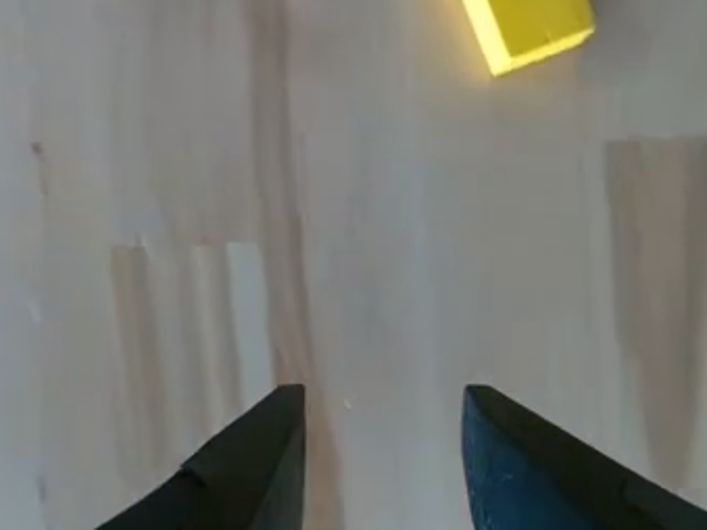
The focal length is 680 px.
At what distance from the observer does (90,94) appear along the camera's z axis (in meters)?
0.181

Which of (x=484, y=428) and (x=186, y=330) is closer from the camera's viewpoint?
(x=484, y=428)

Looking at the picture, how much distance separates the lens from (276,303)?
7.22 inches

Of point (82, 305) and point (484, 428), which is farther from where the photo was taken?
point (82, 305)

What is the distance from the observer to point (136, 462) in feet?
0.595

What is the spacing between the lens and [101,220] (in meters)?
0.181

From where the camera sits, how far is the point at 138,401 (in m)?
0.181

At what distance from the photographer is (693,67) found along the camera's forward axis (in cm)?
19.2

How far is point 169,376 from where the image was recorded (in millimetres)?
181

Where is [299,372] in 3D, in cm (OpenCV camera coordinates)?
(-1.5, 3.0, 18.3)

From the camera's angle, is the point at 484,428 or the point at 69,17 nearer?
the point at 484,428

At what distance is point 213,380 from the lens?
18.2 cm

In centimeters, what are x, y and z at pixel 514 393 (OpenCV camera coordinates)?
(4.5, 3.6, 19.0)

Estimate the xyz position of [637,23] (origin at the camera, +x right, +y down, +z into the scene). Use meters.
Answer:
(0.078, -0.066, 0.192)

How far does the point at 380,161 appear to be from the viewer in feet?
0.611

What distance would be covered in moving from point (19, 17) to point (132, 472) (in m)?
0.126

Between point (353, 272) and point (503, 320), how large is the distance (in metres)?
0.044

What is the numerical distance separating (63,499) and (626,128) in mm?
187

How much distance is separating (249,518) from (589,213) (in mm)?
152

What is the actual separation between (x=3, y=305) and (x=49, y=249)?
0.020 metres

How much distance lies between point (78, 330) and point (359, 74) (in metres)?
0.103
